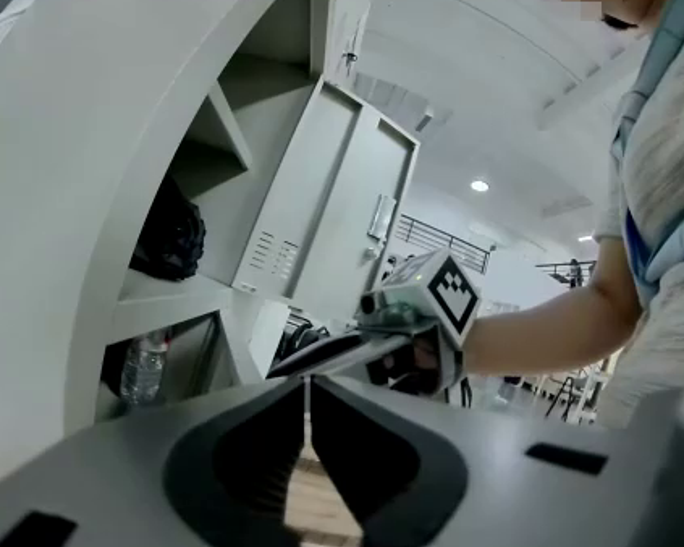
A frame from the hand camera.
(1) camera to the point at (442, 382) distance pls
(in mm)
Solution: 180 mm or so.
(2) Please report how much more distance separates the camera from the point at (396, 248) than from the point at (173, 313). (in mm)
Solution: Depth difference is 5779 mm.
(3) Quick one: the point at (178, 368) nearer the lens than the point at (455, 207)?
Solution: Yes.
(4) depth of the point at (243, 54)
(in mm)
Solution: Around 367 mm.
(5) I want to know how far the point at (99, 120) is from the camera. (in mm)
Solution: It's 76 mm away.
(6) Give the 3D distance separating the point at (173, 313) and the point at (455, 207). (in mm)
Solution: Looks like 6104 mm.
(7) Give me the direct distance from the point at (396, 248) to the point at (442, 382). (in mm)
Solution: 5958 mm
